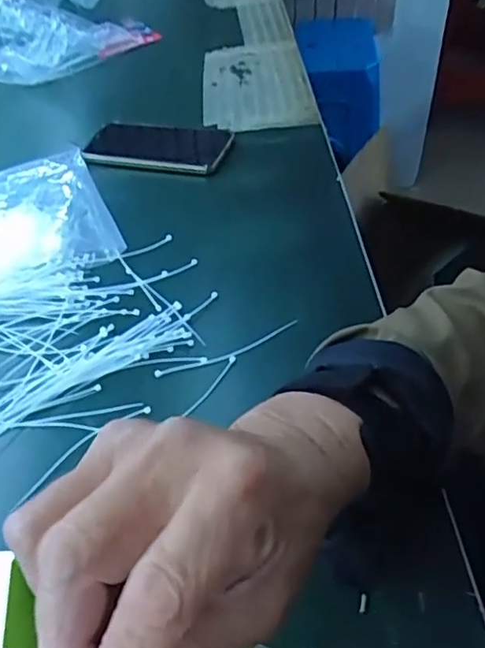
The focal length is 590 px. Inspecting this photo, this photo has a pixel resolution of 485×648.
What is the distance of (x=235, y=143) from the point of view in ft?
2.165

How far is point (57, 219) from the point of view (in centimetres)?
56.0

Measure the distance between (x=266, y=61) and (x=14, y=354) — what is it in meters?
0.537

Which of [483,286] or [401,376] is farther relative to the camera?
[483,286]

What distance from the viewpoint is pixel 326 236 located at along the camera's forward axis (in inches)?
22.34

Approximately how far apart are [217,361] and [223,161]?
27.5 cm

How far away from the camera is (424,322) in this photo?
36.0 cm

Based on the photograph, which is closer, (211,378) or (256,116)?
(211,378)

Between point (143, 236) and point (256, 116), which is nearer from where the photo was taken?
point (143, 236)

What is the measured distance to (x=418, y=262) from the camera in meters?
1.112

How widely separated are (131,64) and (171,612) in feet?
2.892

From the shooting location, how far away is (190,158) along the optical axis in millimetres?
637

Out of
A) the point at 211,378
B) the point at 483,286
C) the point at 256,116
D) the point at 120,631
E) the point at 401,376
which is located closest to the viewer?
the point at 120,631

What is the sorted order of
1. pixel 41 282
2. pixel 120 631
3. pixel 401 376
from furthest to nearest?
pixel 41 282
pixel 401 376
pixel 120 631

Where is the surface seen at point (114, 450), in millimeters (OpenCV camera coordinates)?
(-44, 43, 199)

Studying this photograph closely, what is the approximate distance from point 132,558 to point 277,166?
0.511m

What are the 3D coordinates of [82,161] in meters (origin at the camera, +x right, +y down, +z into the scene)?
(-0.176, -0.177, 0.645)

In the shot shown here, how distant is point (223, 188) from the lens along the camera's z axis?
2.013ft

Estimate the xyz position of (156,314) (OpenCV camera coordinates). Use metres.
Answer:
(-0.071, -0.008, 0.482)

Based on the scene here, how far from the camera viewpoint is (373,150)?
114.0cm

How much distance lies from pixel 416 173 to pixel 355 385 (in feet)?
5.148

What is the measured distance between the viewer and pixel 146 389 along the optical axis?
43.1cm

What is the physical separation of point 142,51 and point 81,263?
19.45 inches
